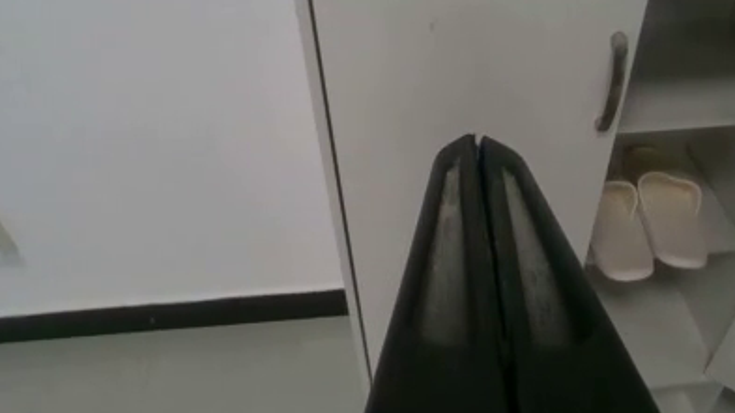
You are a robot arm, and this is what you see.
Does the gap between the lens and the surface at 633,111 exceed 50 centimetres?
Yes.
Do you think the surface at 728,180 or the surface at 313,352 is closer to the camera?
The surface at 728,180.
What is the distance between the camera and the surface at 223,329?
About 120.2 centimetres.
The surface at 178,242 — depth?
About 105.4 centimetres.
